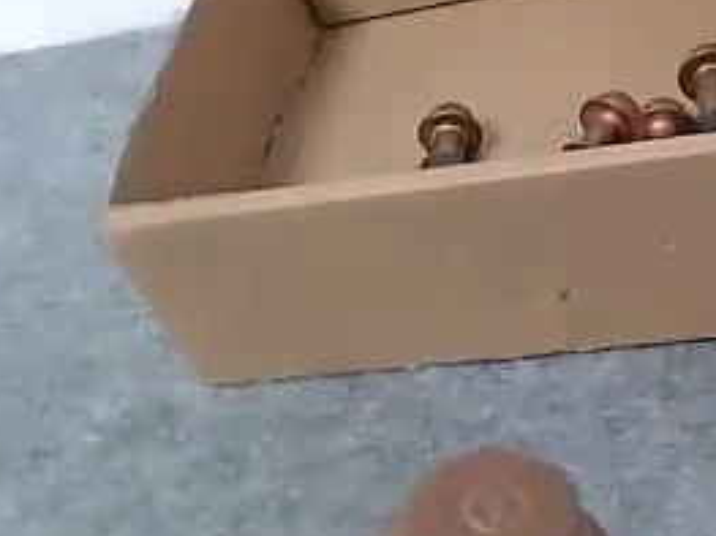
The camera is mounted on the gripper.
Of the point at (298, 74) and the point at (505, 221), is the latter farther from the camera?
No
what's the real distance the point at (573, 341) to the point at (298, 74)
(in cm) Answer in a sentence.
The point at (573, 341) and the point at (298, 74) are 18.1 cm apart.
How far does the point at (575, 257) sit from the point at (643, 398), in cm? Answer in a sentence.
Between the point at (643, 398) and the point at (575, 257), the distance is 4.4 cm.
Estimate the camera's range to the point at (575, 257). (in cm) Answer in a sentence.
In this image, the depth of the point at (575, 257) is roughly 31.1 cm.
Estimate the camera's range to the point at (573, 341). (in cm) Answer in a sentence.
The camera is separated from the point at (573, 341) by 33.7 cm.
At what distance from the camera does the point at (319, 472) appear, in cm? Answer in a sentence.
From the lens, the point at (319, 472) is about 34.3 cm away.
